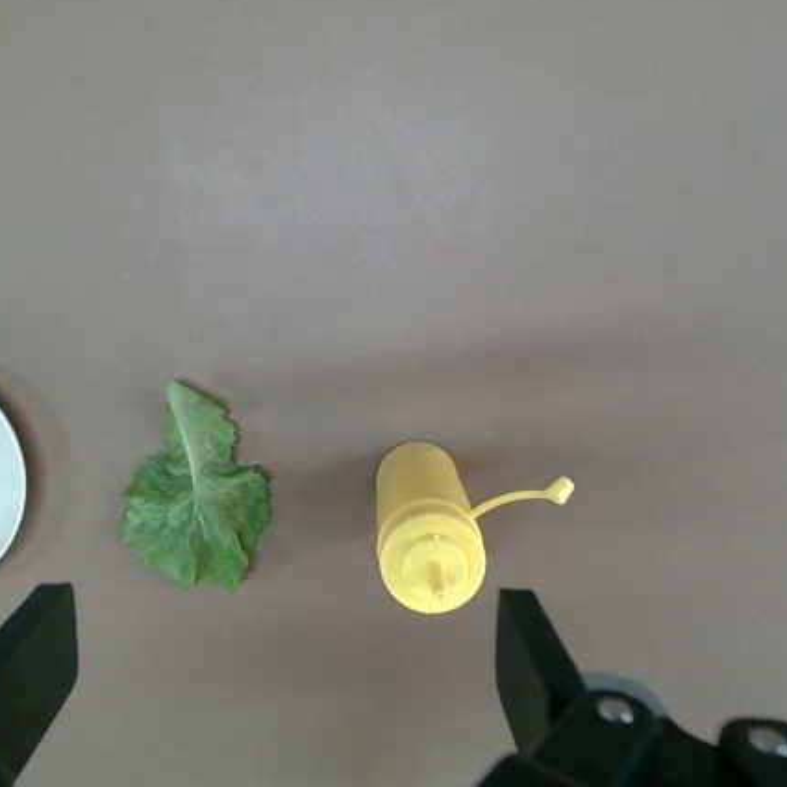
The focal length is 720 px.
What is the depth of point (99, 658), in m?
0.609
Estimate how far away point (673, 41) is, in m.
0.526
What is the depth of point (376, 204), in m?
0.551
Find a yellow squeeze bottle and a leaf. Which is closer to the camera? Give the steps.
Yellow squeeze bottle: at (430, 536), depth ≈ 41.0 cm
Leaf: at (199, 508), depth ≈ 57.0 cm
Compare the depths: 41.0 < 57.0
Answer: yellow squeeze bottle
